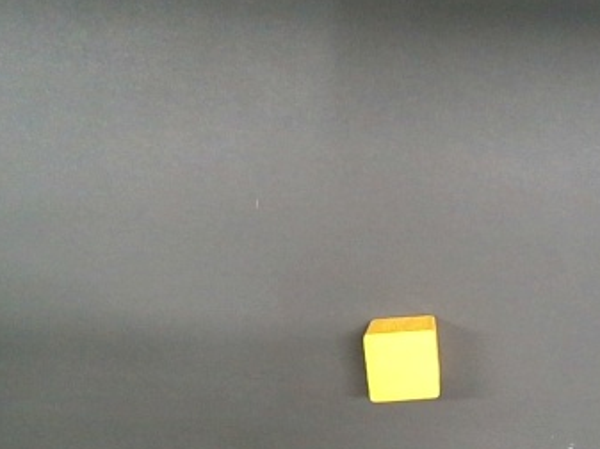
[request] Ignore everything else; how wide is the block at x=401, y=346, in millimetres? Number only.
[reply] 52
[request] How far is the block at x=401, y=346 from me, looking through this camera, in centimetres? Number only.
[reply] 48.8
